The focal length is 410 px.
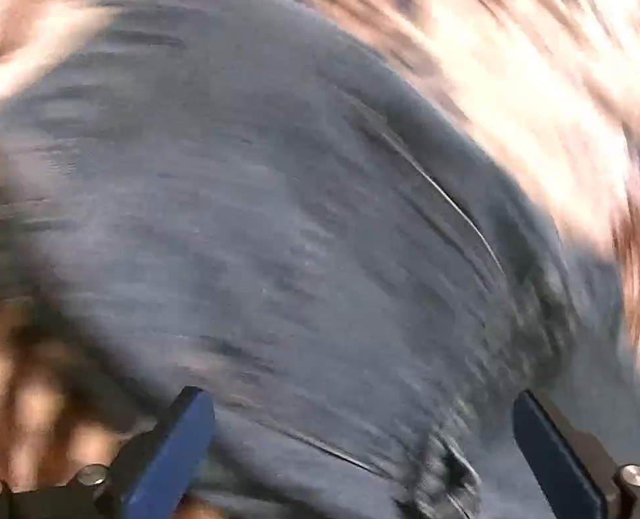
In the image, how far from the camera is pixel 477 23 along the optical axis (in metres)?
0.25

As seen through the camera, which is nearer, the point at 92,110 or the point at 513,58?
the point at 92,110

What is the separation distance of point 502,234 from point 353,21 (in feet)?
0.51

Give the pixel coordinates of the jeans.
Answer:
(292, 237)

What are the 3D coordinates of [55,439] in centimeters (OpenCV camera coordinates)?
(-11.3, 7.3, 13.1)

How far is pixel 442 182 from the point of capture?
20.0 centimetres

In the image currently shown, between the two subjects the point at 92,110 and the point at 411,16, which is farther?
the point at 411,16

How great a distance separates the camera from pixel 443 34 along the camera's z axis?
0.23m

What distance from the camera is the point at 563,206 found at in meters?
0.27

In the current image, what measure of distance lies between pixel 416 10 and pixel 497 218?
0.15m

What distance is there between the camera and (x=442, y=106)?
227mm

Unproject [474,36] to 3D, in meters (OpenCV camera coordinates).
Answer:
(0.106, -0.162, 0.244)

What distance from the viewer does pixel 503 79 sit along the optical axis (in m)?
0.25

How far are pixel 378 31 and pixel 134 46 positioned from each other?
14.1 cm

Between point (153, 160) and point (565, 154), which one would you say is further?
point (565, 154)

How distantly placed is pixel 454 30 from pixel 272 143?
0.17 meters

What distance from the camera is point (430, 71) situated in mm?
227

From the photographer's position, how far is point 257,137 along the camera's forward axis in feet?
0.56
